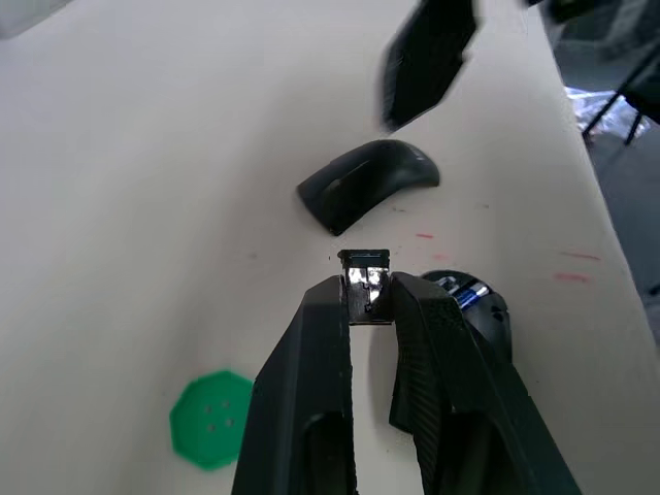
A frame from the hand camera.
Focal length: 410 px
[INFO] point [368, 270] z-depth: 10.6 cm
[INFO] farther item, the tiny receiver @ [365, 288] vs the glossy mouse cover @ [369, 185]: the glossy mouse cover
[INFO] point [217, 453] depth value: 19.8 cm
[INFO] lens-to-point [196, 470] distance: 19.5 cm
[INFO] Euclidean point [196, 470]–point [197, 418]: 2.5 cm
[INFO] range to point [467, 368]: 6.5 cm
